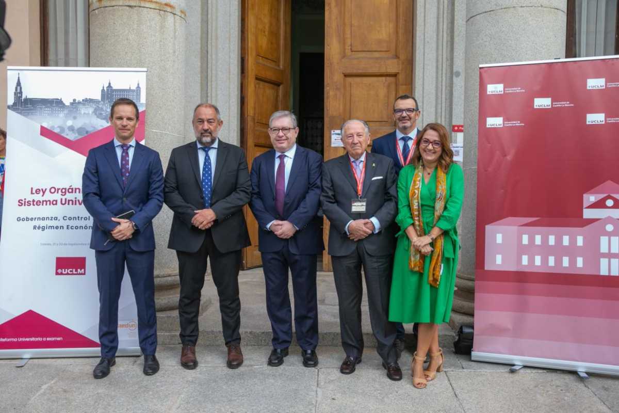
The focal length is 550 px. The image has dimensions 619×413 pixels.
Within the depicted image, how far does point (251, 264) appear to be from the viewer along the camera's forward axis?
762cm

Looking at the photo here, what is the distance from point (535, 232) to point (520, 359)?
38.8 inches

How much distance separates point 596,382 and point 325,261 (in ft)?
13.2

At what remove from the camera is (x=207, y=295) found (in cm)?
577

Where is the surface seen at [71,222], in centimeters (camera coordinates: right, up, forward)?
(-194, -13, 444)

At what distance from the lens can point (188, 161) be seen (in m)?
4.20

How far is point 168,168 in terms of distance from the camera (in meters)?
4.25

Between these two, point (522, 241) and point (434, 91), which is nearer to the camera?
point (522, 241)

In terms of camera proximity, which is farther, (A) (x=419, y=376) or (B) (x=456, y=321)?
(B) (x=456, y=321)

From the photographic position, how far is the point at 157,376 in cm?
406

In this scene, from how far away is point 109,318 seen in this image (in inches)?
161

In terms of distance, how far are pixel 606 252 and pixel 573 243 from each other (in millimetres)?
228

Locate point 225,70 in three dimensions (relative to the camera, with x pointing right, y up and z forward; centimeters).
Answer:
(-109, 176, 709)

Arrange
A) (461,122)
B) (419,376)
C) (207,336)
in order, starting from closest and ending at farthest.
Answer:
(419,376)
(207,336)
(461,122)

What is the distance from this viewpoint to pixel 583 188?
13.3ft

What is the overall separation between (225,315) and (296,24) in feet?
30.0

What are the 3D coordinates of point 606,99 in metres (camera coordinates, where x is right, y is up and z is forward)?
(2.18, 0.78, 3.99)

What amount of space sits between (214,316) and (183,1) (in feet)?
10.0

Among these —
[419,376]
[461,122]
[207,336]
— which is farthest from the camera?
[461,122]

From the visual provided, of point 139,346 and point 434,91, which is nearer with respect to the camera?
point 139,346

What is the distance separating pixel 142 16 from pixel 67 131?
1.32 m

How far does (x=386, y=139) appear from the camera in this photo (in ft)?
14.7

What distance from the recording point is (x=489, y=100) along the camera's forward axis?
4266 mm
